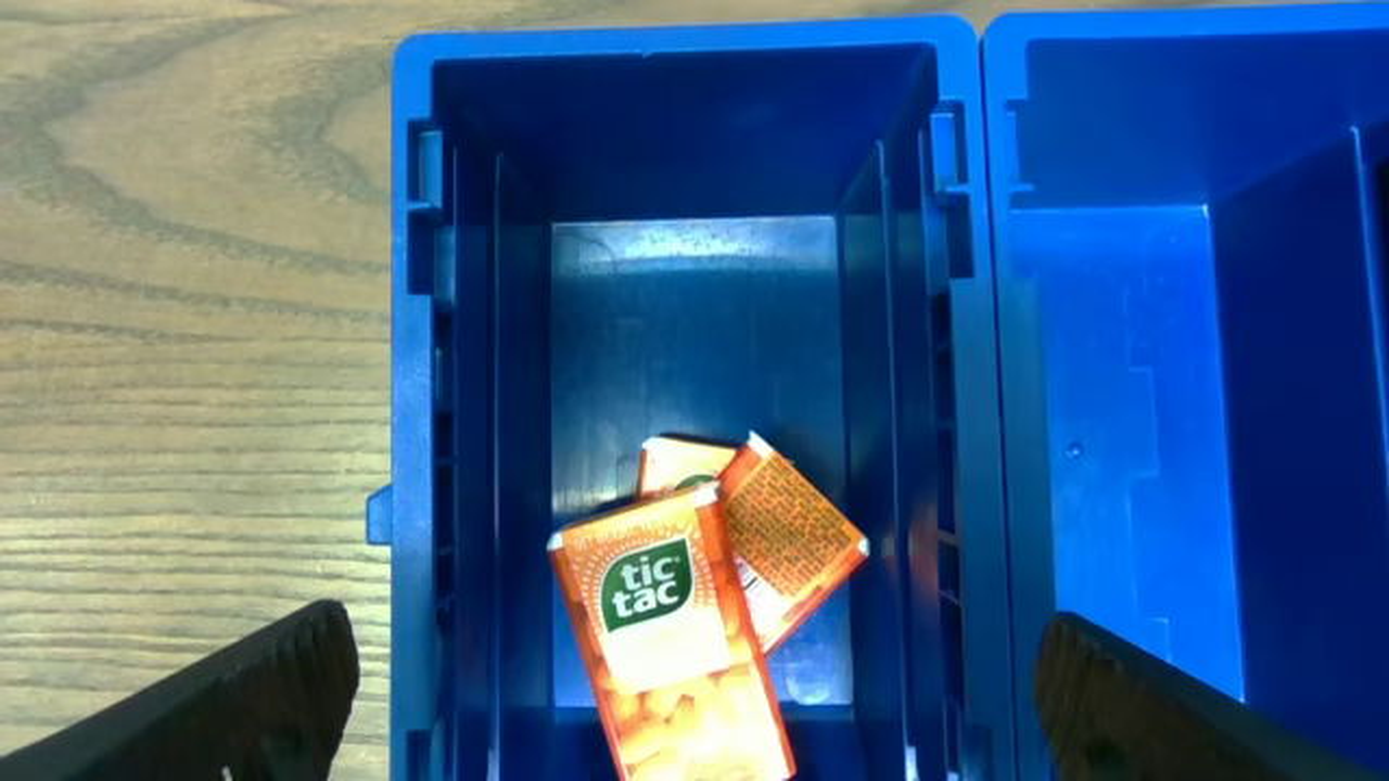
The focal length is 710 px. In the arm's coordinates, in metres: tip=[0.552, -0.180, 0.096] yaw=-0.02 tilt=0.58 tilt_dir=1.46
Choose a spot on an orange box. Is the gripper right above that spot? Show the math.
Orange box: at (643, 562)
Going straight down, the gripper lands at: (682, 591)
Offset right in the image ≈ -0.008 m
Offset up in the image ≈ 0.005 m
Image right, in the arm's axes = (cos(yaw), sin(yaw)) = (cos(-0.02), sin(-0.02)) = (1.000, -0.020)
Image up, in the arm's axes = (-sin(yaw), cos(yaw)) = (0.020, 1.000)
Move = offset right * image right + offset up * image up = -0.008 * (1.000, -0.020) + 0.005 * (0.020, 1.000) = (-0.008, 0.005) m
Target = tip + move = (0.552, -0.180) + (-0.008, 0.005) = (0.544, -0.175) m
Length of the move = sqrt((-0.008)^2 + 0.005^2) = 0.009 m
Lined up (within 0.02 m)? 0.009 < 0.02, so yes
